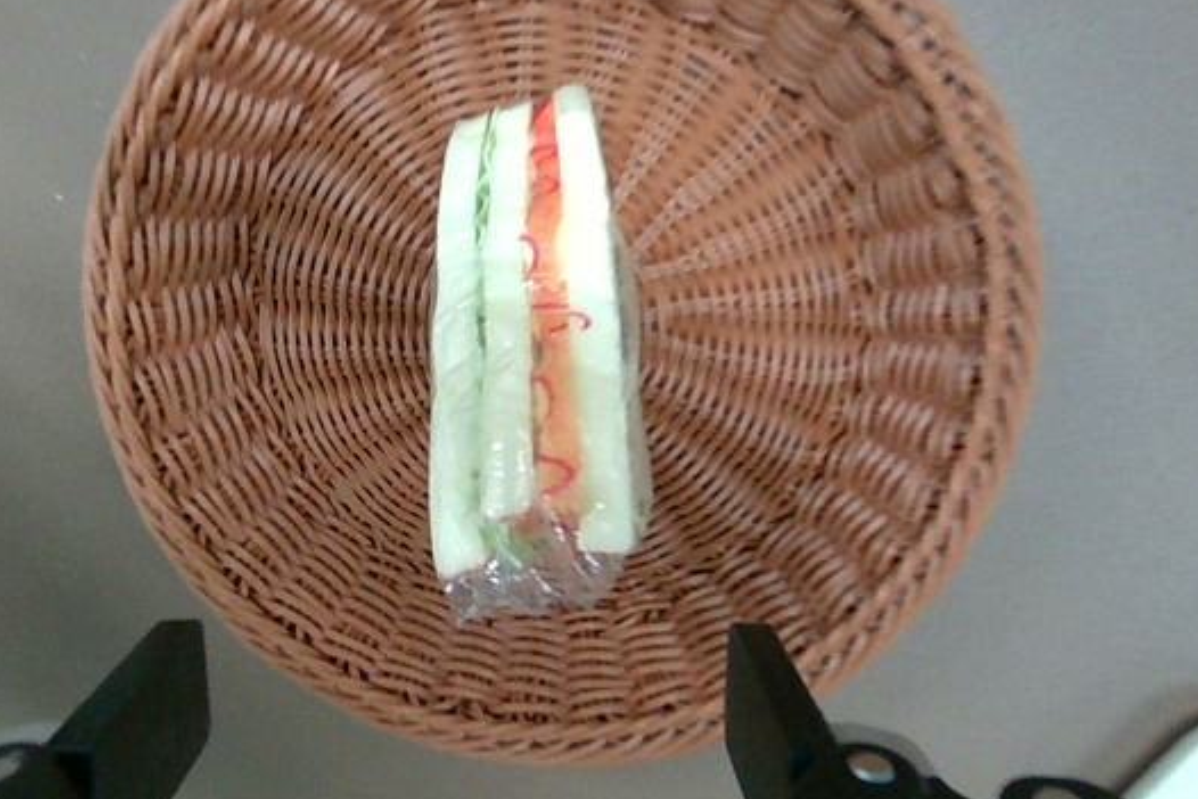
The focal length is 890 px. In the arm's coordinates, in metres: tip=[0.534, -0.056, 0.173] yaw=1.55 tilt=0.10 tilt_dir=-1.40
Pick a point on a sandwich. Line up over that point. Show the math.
Sandwich: pixel (534, 367)
Going straight down, the gripper lands at: (503, 547)
Error right in the picture ≈ 0.005 m
Error up in the picture ≈ 0.037 m
Picture right, in the arm's axes = (cos(yaw), sin(yaw)) = (cos(1.55), sin(1.55)) = (0.021, 1.000)
Picture up, in the arm's axes = (-sin(yaw), cos(yaw)) = (-1.000, 0.021)
Move = error right × picture right + error up × picture up = 0.005 × (0.021, 1.000) + 0.037 × (-1.000, 0.021) = (-0.037, 0.006) m
New position = tip + move = (0.534, -0.056) + (-0.037, 0.006) = (0.497, -0.050) m
Distance to move = √((-0.037)² + 0.006²) = 0.037 m
Already lined up (within 0.02 m)? 0.037 ≥ 0.02, so no
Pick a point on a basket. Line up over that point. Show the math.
Basket: pixel (240, 137)
Going straight down, the gripper lands at: (503, 547)
Error right in the picture ≈ -0.100 m
Error up in the picture ≈ 0.099 m
Picture right, in the arm's axes = (cos(yaw), sin(yaw)) = (cos(1.55), sin(1.55)) = (0.021, 1.000)
Picture up, in the arm's axes = (-sin(yaw), cos(yaw)) = (-1.000, 0.021)
Move = error right × picture right + error up × picture up = -0.100 × (0.021, 1.000) + 0.099 × (-1.000, 0.021) = (-0.101, -0.098) m
New position = tip + move = (0.534, -0.056) + (-0.101, -0.098) = (0.433, -0.154) m
Distance to move = √((-0.101)² + (-0.098)²) = 0.141 m
Already lined up (within 0.02 m)? 0.141 ≥ 0.02, so no
